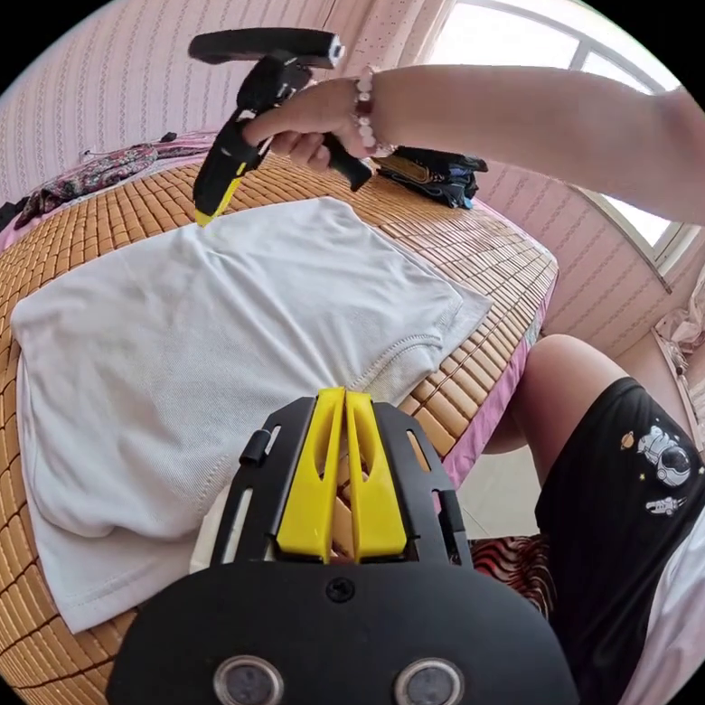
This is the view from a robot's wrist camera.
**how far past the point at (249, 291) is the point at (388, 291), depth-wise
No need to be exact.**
The point at (388, 291) is 51 millimetres farther back.

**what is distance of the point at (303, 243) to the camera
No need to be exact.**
300 millimetres or so.

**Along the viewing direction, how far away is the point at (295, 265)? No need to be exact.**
Maybe 265 millimetres.

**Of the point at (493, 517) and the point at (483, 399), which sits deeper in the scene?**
The point at (493, 517), it's more distant.

